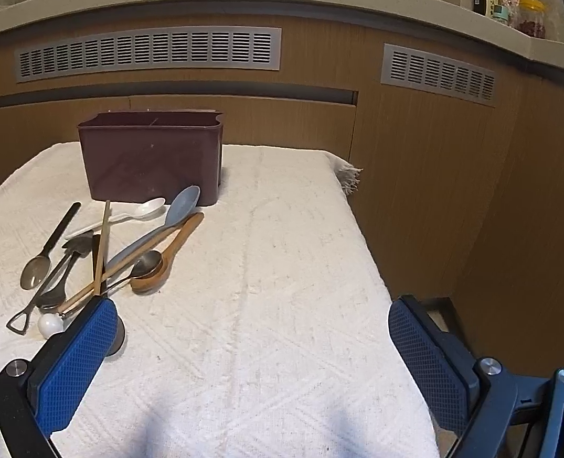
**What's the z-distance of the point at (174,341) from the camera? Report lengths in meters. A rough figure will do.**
0.23 m

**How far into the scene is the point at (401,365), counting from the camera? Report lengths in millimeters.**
229 mm

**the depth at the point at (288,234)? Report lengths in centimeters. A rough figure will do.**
37 cm

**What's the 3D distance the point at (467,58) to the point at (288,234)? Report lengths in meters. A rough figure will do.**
0.53 m

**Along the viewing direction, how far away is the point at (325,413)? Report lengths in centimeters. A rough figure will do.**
19 cm

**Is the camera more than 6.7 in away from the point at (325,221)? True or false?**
True

